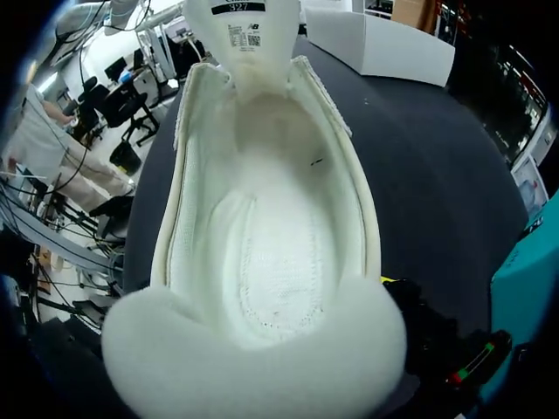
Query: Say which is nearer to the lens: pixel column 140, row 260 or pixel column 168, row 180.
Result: Pixel column 140, row 260
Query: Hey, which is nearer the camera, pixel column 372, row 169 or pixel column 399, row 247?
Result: Pixel column 399, row 247
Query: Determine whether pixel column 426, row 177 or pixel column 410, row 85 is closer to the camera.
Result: Pixel column 426, row 177
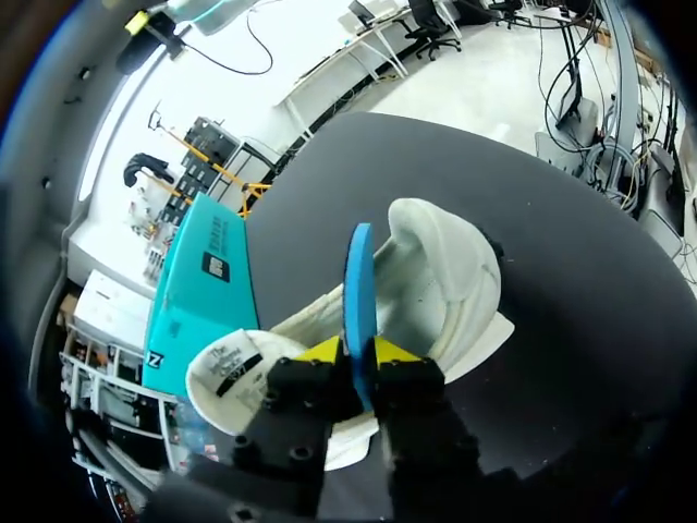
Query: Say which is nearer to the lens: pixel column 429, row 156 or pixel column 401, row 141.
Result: Pixel column 429, row 156
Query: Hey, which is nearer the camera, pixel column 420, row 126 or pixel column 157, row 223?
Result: Pixel column 420, row 126
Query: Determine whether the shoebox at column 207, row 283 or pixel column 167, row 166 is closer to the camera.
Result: The shoebox at column 207, row 283
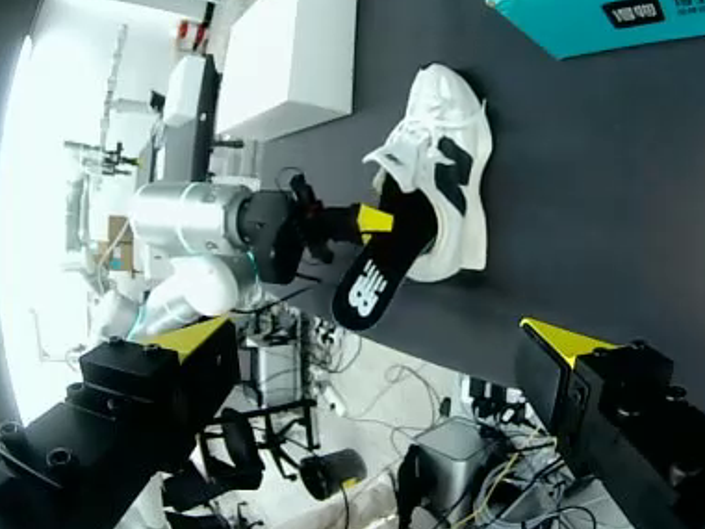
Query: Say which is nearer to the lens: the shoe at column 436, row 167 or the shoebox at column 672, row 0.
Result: The shoebox
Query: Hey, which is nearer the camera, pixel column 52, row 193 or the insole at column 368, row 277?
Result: The insole at column 368, row 277
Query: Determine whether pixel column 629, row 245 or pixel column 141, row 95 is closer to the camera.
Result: Pixel column 629, row 245
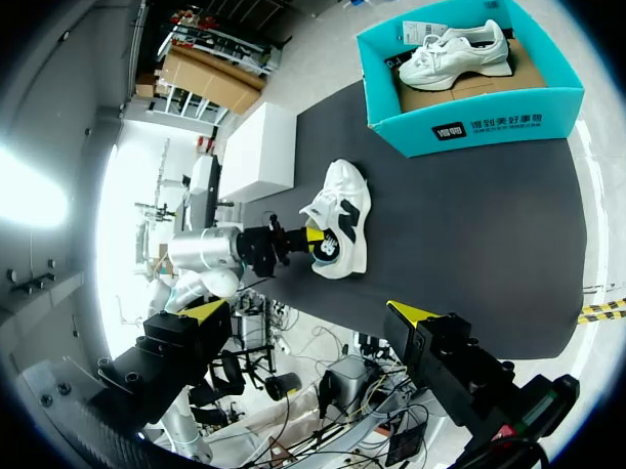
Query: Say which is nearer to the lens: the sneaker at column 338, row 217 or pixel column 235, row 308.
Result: The sneaker at column 338, row 217
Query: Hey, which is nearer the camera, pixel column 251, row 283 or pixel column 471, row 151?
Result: Pixel column 471, row 151
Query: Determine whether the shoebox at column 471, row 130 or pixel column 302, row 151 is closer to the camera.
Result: The shoebox at column 471, row 130
